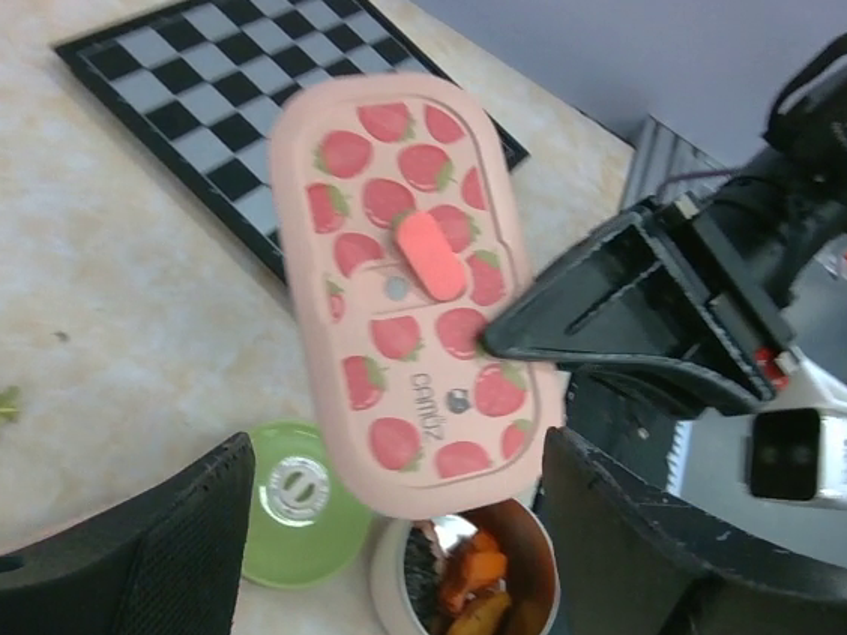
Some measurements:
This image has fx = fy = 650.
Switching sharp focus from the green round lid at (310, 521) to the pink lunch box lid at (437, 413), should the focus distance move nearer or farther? nearer
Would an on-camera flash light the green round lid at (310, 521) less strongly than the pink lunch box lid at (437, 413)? yes
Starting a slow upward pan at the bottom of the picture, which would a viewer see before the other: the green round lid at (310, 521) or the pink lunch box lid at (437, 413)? the green round lid
